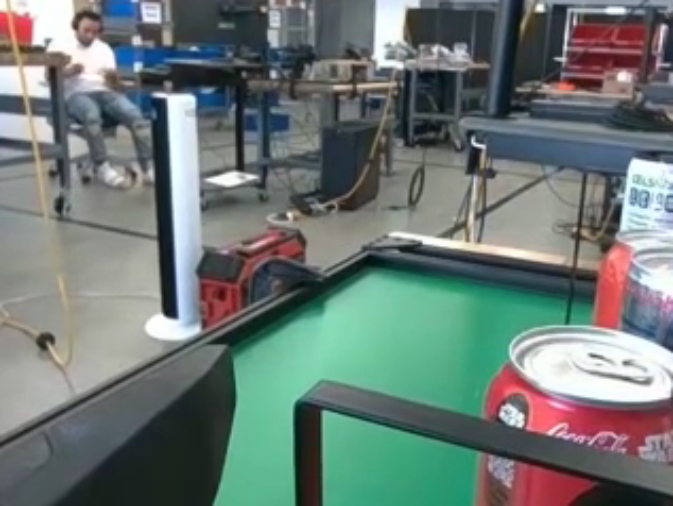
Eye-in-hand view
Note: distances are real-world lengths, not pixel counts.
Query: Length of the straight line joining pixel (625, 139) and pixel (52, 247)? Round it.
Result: 10 ft.
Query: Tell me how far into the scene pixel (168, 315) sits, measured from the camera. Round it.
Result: 8 ft.
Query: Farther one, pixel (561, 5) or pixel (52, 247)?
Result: Pixel (561, 5).
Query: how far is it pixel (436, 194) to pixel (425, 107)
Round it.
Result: 3 ft.
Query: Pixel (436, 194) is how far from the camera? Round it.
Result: 14 ft.
